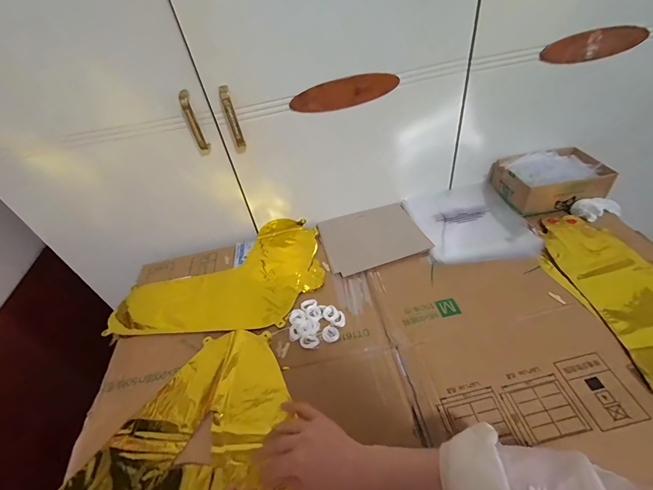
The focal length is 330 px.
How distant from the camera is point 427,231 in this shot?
2.615 ft

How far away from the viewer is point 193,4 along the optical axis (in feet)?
1.901

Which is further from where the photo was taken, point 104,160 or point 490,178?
point 490,178

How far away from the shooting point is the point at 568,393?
0.446m

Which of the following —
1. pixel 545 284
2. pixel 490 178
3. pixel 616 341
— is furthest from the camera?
pixel 490 178

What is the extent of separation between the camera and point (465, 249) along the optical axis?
0.782 metres

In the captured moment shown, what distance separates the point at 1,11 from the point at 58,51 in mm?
75

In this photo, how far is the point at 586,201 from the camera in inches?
26.63

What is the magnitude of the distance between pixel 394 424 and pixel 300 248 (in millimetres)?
386

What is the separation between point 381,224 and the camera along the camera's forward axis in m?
0.772

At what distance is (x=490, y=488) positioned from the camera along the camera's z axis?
1.010ft

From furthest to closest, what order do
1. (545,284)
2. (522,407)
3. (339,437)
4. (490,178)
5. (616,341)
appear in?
(490,178) → (545,284) → (616,341) → (522,407) → (339,437)

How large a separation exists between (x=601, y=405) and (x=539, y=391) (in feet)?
0.237

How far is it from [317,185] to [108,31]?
1.396 feet

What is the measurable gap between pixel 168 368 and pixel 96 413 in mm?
112

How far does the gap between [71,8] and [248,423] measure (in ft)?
2.225

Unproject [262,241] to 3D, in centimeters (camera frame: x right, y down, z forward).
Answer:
(-14.5, -0.7, 74.2)

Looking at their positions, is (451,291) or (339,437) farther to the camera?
(451,291)

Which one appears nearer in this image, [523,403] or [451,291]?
[523,403]

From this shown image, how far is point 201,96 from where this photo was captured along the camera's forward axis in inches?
22.05

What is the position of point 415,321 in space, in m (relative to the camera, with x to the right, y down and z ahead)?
(0.148, 0.126, 0.541)

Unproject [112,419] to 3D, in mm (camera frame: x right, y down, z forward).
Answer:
(-319, 259, 486)

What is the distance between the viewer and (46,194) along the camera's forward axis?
2.120ft
